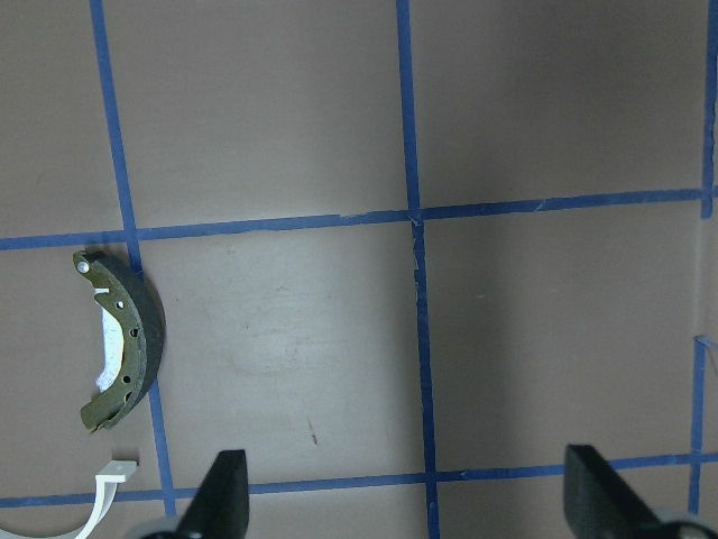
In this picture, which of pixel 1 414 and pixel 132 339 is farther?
pixel 1 414

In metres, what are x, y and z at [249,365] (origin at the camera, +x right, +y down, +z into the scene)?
(-0.104, 0.083, 0.461)

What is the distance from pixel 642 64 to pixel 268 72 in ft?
0.952

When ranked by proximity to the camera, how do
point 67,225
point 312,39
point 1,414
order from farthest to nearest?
1. point 1,414
2. point 67,225
3. point 312,39

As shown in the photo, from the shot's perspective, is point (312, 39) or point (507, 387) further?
point (507, 387)

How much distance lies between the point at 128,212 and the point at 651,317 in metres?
0.452

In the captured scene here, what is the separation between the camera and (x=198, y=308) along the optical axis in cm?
44.9

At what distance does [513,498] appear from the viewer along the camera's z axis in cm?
49.2

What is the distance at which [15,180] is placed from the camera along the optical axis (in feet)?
1.395

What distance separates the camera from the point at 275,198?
429 millimetres

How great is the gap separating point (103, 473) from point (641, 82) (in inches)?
21.88

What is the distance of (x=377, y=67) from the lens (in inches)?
15.99

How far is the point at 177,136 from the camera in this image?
0.418 m

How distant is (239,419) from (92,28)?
0.340 m

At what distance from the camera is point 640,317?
0.453 metres

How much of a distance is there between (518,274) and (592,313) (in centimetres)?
7.5

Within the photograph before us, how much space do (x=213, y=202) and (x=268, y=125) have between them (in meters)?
0.078

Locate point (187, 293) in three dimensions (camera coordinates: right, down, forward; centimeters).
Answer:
(-15.4, 1.9, 44.7)

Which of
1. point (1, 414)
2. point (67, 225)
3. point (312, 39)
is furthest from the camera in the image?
point (1, 414)

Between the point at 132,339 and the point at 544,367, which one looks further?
the point at 544,367

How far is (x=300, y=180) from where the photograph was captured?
0.426 metres

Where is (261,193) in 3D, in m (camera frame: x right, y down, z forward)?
(-0.087, -0.063, 0.428)

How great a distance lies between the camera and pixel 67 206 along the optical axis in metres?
0.430
